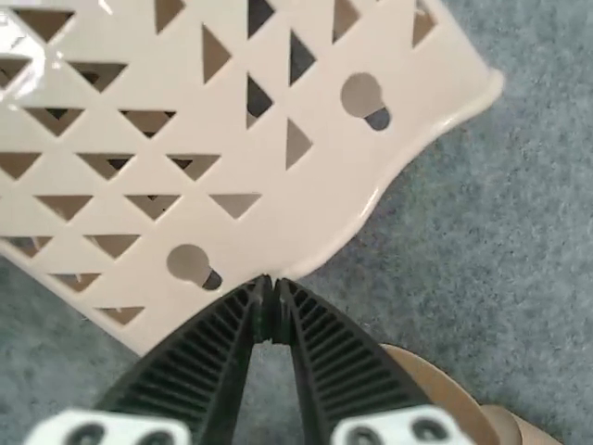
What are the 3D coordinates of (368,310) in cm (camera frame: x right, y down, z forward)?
(3.2, 4.5, 21.6)

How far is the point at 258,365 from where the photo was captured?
21.0cm

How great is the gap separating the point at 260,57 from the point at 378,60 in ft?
0.114

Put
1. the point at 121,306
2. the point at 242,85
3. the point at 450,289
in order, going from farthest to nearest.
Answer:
the point at 450,289
the point at 121,306
the point at 242,85

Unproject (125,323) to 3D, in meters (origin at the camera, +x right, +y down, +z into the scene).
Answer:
(-0.063, 0.035, 0.146)

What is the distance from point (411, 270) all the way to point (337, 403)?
0.463 feet

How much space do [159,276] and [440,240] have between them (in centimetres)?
14.0

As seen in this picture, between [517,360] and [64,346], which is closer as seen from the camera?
[64,346]

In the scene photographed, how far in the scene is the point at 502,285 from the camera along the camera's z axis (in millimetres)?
231

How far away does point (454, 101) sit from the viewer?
13.2 centimetres

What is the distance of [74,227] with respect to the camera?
0.126 metres

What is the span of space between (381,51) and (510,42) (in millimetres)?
110

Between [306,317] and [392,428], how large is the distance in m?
0.043

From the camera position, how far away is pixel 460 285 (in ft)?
0.737

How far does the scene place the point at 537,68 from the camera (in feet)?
0.667

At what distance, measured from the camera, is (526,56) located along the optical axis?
0.658 ft

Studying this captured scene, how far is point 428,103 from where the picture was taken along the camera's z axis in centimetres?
13.1

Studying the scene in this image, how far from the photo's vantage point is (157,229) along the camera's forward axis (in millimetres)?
133

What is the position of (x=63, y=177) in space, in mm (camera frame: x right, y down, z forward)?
(-70, -13, 121)

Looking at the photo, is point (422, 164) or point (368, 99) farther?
point (422, 164)

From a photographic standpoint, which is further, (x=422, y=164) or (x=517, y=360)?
(x=517, y=360)

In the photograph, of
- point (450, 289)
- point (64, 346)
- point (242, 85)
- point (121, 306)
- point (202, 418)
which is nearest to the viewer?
point (202, 418)

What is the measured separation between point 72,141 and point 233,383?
80 mm
